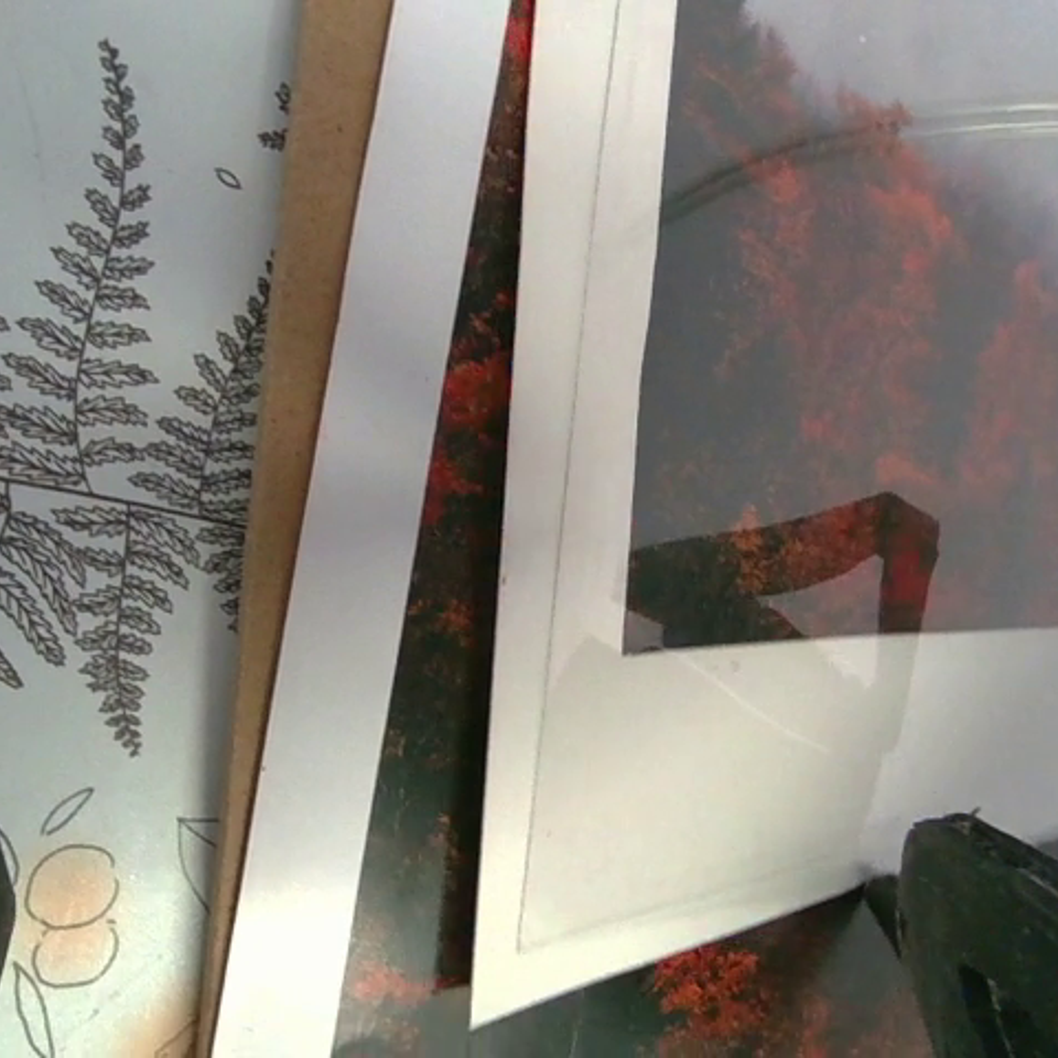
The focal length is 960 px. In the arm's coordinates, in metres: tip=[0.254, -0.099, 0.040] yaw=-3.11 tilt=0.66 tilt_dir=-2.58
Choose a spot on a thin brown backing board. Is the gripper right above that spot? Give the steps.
Thin brown backing board: pixel (325, 186)
Spot straight below the gripper: (308, 773)
Gap right in the image ~ 0.005 m
Gap up in the image ~ 0.073 m
Image right, in the arm's axes = (cos(yaw), sin(yaw)) = (cos(-3.11), sin(-3.11)) = (-1.000, -0.032)
Image up, in the arm's axes = (-sin(yaw), cos(yaw)) = (0.032, -1.000)
Move = gap right * image right + gap up * image up = 0.005 * (-1.000, -0.032) + 0.073 * (0.032, -1.000) = (-0.003, -0.073) m
Goal = tip + move = (0.254, -0.099) + (-0.003, -0.073) = (0.251, -0.172) m
Length of the move = sqrt((-0.003)**2 + (-0.073)**2) = 0.073 m
Lined up (within 0.02 m)? 0.073 >= 0.02, so no
